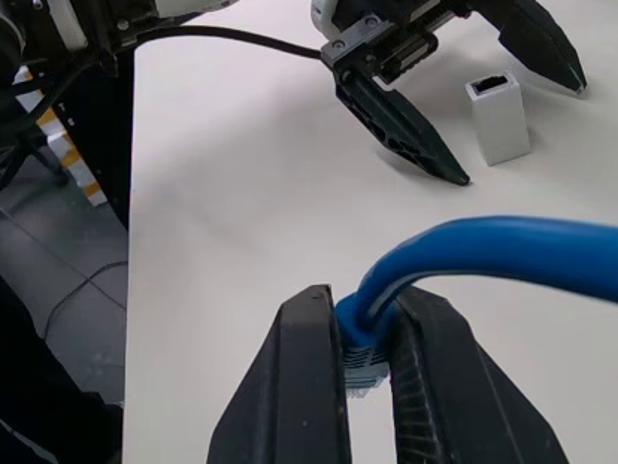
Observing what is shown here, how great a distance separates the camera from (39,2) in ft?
0.891

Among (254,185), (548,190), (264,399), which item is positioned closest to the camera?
(264,399)

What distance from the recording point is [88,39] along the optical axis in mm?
294

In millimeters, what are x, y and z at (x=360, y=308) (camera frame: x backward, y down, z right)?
(-79, 10, 7)

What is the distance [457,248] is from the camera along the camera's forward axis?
6.0 cm

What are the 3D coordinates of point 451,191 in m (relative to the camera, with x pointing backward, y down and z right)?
(-0.269, -0.018, 0.065)

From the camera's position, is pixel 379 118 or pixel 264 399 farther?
pixel 379 118

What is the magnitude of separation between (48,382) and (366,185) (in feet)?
2.812

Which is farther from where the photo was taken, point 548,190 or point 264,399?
point 548,190

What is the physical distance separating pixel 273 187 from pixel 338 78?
0.074 m

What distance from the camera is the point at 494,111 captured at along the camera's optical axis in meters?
0.250

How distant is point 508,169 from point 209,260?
0.149 meters

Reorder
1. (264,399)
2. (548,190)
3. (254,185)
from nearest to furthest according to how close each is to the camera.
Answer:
(264,399) → (548,190) → (254,185)

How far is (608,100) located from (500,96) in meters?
0.072

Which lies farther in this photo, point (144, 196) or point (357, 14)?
point (144, 196)

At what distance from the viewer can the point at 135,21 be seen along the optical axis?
0.983 feet

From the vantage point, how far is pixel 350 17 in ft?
0.935

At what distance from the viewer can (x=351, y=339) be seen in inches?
3.31

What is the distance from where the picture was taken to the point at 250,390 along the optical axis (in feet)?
0.232

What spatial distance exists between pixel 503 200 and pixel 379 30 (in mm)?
95

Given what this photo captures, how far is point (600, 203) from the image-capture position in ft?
0.768

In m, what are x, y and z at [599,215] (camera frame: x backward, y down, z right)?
(-0.230, -0.006, 0.113)
